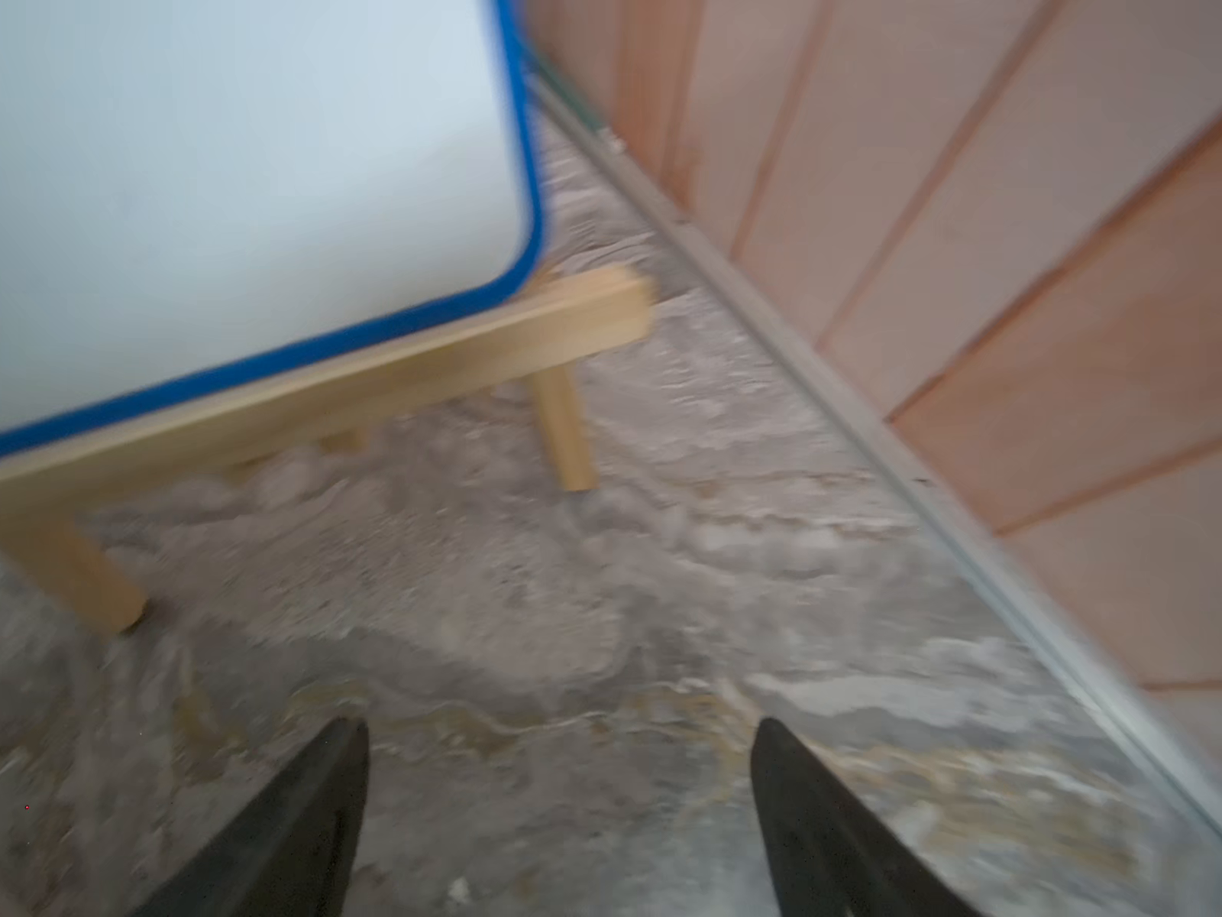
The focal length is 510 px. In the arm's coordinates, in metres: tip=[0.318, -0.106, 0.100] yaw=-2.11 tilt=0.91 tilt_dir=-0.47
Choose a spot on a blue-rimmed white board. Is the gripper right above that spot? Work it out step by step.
Blue-rimmed white board: pixel (172, 199)
Going straight down, the gripper lands at: (587, 732)
Gap right in the image ≈ -0.080 m
Gap up in the image ≈ 0.095 m
Image right, in the arm's axes = (cos(yaw), sin(yaw)) = (cos(-2.11), sin(-2.11)) = (-0.513, -0.858)
Image up, in the arm's axes = (-sin(yaw), cos(yaw)) = (0.858, -0.513)
Move = gap right × image right + gap up × image up = -0.080 × (-0.513, -0.858) + 0.095 × (0.858, -0.513) = (0.123, 0.020) m
New position = tip + move = (0.318, -0.106) + (0.123, 0.020) = (0.441, -0.086) m
Length of the move = √(0.123² + 0.020²) = 0.125 m
Lined up (within 0.02 m)? 0.125 ≥ 0.02, so no
